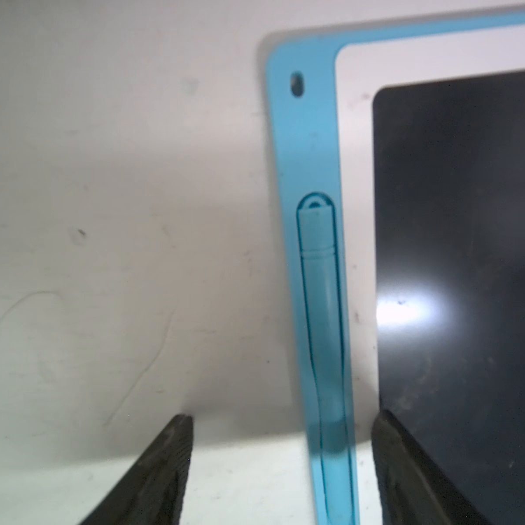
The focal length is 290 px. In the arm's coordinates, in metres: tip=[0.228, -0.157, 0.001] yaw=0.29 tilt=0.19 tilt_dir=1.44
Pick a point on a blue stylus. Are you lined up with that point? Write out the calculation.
Blue stylus: pixel (316, 221)
Going straight down, the gripper lands at: (284, 425)
Offset right in the picture ≈ 0.008 m
Offset up in the picture ≈ 0.063 m
Picture right, in the arm's axes = (cos(yaw), sin(yaw)) = (cos(0.29), sin(0.29)) = (0.958, 0.286)
Picture up, in the arm's axes = (-sin(yaw), cos(yaw)) = (-0.286, 0.958)
Move = offset right * picture right + offset up * picture up = 0.008 * (0.958, 0.286) + 0.063 * (-0.286, 0.958) = (-0.010, 0.063) m
New position = tip + move = (0.228, -0.157) + (-0.010, 0.063) = (0.218, -0.094) m
Length of the move = sqrt((-0.010)^2 + 0.063^2) = 0.064 m
Lined up (within 0.02 m)? 0.064 >= 0.02, so no
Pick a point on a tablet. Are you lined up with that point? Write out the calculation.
Tablet: pixel (491, 150)
Going straight down, the gripper lands at: (284, 425)
Offset right in the picture ≈ 0.051 m
Offset up in the picture ≈ 0.079 m
Picture right, in the arm's axes = (cos(yaw), sin(yaw)) = (cos(0.29), sin(0.29)) = (0.958, 0.286)
Picture up, in the arm's axes = (-sin(yaw), cos(yaw)) = (-0.286, 0.958)
Move = offset right * picture right + offset up * picture up = 0.051 * (0.958, 0.286) + 0.079 * (-0.286, 0.958) = (0.026, 0.090) m
New position = tip + move = (0.228, -0.157) + (0.026, 0.090) = (0.254, -0.067) m
Length of the move = sqrt(0.026^2 + 0.090^2) = 0.094 m
Lined up (within 0.02 m)? 0.094 >= 0.02, so no
